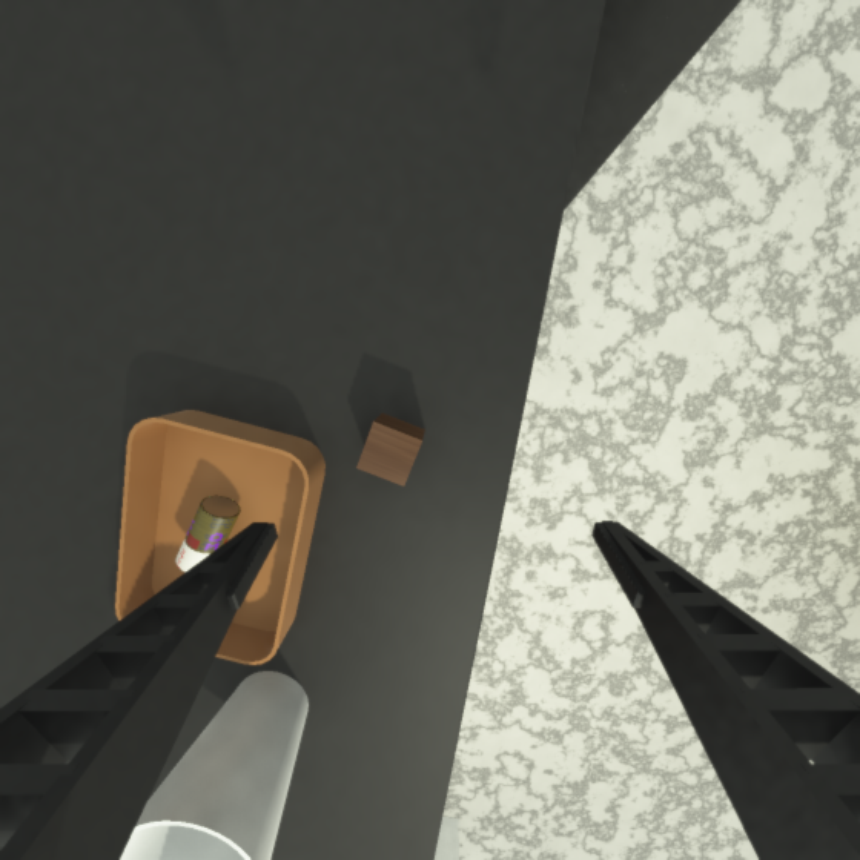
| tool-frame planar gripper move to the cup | left 12.5 cm; down 20.9 cm |
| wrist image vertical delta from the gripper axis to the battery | down 8.9 cm |
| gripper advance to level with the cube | 10.3 cm |
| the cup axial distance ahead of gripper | 0.9 cm |
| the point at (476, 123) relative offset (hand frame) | right 2.6 cm; up 14.8 cm; forward 17.9 cm |
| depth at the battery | 24.1 cm |
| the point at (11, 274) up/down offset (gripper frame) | up 6.7 cm |
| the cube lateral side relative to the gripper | left |
